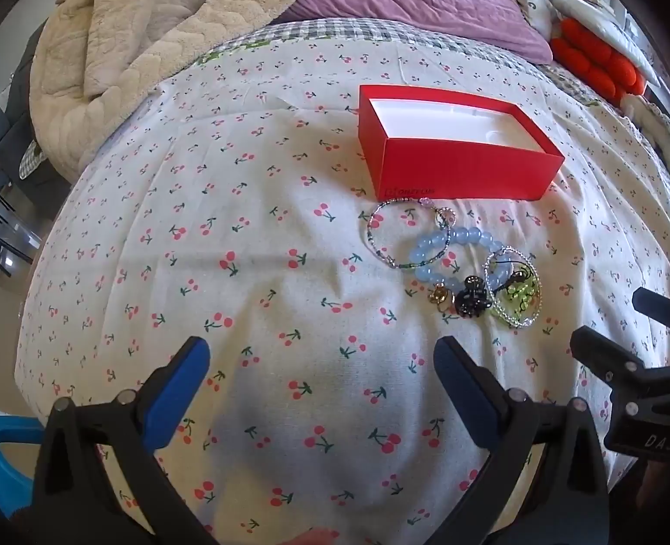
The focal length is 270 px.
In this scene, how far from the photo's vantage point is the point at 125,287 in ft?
0.552

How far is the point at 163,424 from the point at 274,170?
0.195m

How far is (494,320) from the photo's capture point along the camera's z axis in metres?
0.153

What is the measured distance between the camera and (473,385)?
74 mm

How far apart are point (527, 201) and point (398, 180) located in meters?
0.139

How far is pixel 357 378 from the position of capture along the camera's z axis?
0.136 m

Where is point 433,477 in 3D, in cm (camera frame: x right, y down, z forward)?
(5.7, 11.5, 10.9)

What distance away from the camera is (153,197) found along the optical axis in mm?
211

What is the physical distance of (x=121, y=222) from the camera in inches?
8.06

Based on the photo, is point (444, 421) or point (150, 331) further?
point (150, 331)

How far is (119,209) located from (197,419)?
234 millimetres

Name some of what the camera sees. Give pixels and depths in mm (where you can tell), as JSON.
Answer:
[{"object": "pale blue bead bracelet", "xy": [454, 250]}, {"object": "open red box", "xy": [461, 173], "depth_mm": 174}, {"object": "black clip", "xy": [471, 298], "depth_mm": 154}, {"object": "beige quilt", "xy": [113, 68]}, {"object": "thin beaded bracelet", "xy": [389, 235]}, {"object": "clear bead bracelet", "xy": [515, 294]}]

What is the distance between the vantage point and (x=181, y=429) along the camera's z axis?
0.119 m

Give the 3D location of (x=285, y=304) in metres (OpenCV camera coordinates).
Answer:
(-0.029, 0.019, 0.156)

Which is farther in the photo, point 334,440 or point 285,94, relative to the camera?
point 285,94

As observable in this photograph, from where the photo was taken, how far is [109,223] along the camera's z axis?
0.208m

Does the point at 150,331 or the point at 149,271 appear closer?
the point at 150,331

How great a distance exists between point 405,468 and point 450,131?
24.4 centimetres
